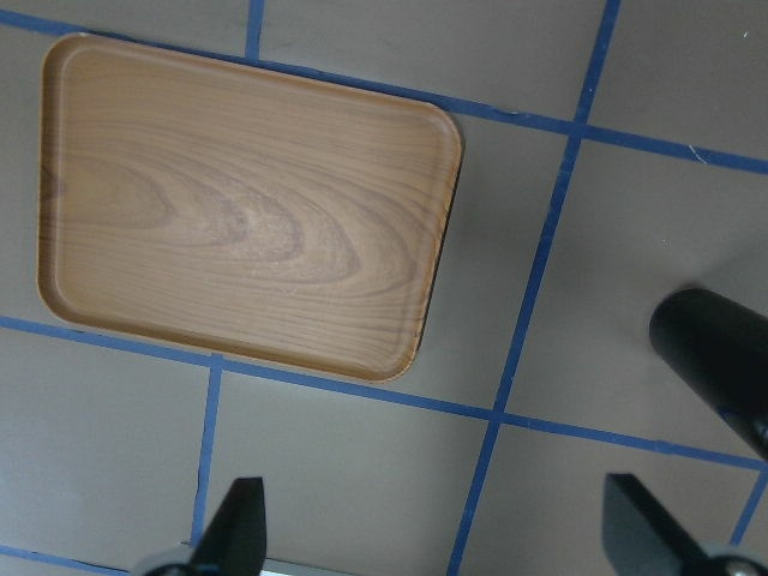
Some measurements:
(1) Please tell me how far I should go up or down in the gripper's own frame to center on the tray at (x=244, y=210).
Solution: up 8.8 centimetres
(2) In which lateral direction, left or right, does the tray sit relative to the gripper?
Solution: left
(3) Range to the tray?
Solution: around 43.5 centimetres
